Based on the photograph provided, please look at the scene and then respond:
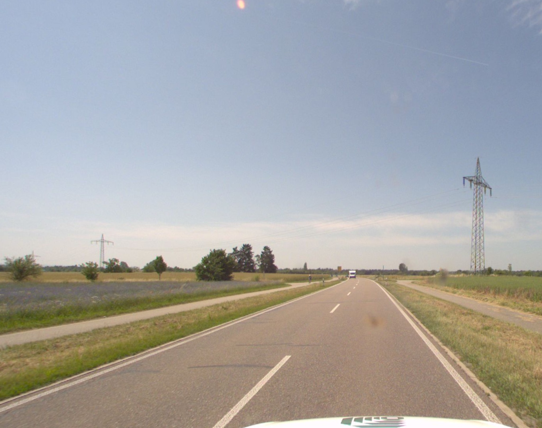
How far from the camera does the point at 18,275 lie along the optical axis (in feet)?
223

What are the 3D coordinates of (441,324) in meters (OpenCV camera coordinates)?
(4.61, 2.92, 9.53)

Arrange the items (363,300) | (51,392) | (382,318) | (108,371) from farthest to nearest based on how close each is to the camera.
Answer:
(363,300)
(382,318)
(108,371)
(51,392)

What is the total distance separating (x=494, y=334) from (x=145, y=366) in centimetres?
671

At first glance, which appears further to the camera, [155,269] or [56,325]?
[155,269]

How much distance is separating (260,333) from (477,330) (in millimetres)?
5468

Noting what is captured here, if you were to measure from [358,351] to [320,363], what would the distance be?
3.62 feet

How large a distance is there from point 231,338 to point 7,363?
13.1ft

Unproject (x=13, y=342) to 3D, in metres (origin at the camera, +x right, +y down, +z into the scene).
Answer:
(-6.37, 3.35, 11.48)

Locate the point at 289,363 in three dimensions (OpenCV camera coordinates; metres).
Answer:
(0.32, 2.50, 6.44)

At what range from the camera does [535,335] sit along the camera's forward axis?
772cm

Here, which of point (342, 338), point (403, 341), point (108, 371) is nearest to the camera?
point (108, 371)

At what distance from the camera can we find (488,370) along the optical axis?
483 centimetres

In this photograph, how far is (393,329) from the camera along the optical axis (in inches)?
376

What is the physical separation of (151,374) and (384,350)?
157 inches

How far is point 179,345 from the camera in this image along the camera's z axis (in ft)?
29.4

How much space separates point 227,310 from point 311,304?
422cm

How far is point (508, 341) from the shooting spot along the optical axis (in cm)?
642

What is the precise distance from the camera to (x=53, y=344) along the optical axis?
9702 millimetres

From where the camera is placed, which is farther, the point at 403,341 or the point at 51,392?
the point at 403,341

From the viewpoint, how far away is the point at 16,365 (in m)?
8.01

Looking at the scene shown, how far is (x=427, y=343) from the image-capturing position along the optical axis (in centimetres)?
734

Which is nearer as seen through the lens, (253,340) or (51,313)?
(253,340)
